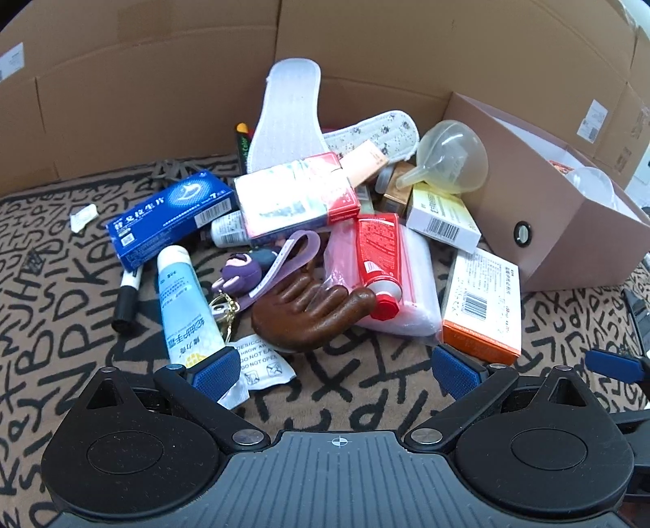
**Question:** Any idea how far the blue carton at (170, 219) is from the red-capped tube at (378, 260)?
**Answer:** 16.2 cm.

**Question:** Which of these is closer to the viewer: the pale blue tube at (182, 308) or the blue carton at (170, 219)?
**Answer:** The pale blue tube.

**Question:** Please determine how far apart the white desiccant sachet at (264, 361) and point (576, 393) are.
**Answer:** 15.9 cm.

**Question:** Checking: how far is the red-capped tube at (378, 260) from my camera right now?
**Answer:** 19.5 cm.

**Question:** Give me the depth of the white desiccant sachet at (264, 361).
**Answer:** 17.3 cm.

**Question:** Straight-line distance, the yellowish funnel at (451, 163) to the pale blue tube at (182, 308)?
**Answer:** 28.9 cm.

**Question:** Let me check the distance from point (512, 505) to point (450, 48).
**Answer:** 44.3 cm.

